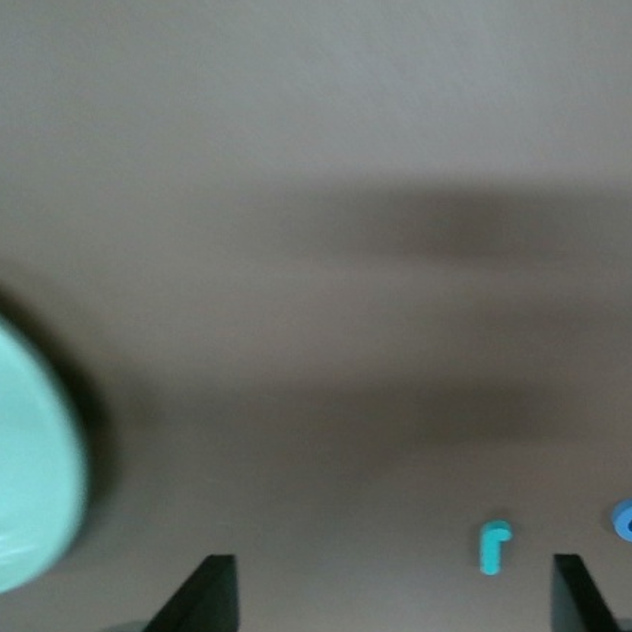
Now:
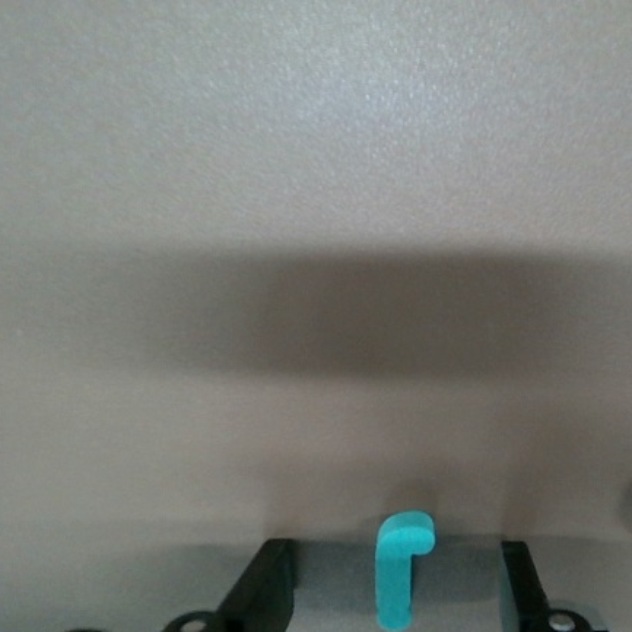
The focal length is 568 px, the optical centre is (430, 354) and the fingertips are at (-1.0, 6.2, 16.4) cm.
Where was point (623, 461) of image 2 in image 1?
[601, 497]
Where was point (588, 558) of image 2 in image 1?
[583, 545]
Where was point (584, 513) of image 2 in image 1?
[582, 521]
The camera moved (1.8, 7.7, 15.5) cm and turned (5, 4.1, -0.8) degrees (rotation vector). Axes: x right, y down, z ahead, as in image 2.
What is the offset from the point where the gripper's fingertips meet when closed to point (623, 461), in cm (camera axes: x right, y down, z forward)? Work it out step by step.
Match in image 1: (601, 497)
Lens distortion: small
Without the rotation = (601, 497) rotated by (-5, -4.1, 0.8) degrees = (559, 550)
Shift in y = 550 − 461 = 89 px
Pixels from centre = 550 − 354 = 196 px
Depth = (focal length × move down − pixels from centre × move ahead) / shift = (568 × 7.7 − 196 × 15.5) / 89 = (4373.6 − 3038) / 89 = 1335.6 / 89 = 15.0 cm
Right of the camera = (x − centre x) × depth / focal length = (623 − 430) × 15.0 / 568 = 5.1 cm
Down from the camera = (y − centre y) × depth / focal length = (461 − 354) × 15.0 / 568 = 2.8 cm
From the fingertips = (right, down, depth) − fingertips = (5.1, 2.8, 15.0) − (-1.0, 6.2, 16.4) = (6.1, -3.4, -1.4) cm
Is that point where the fingertips would close? no
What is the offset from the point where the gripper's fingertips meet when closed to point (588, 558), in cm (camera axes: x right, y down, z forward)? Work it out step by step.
Match in image 1: (583, 545)
Lens distortion: small
Without the rotation = (583, 545) rotated by (-5, -4.1, 0.8) degrees = (541, 600)
Shift in x = 541 − 588 = -47 px
Pixels from centre = 541 − 430 = 111 px
Depth = (focal length × move right − pixels from centre × move ahead) / shift = (568 × 1.8 − 111 × 15.5) / (-47) = (1022.4 − 1720.5) / (-47) = -698.1 / (-47) = 14.9 cm
Right of the camera = (x − centre x) × depth / focal length = (588 − 430) × 14.9 / 568 = 4.1 cm
Down from the camera = (y − centre y) × depth / focal length = (558 − 354) × 14.9 / 568 = 5.4 cm
From the fingertips = (right, down, depth) − fingertips = (4.1, 5.4, 14.9) − (-1.0, 6.2, 16.4) = (5.1, -0.8, -1.5) cm
Is that point where the fingertips would close? no
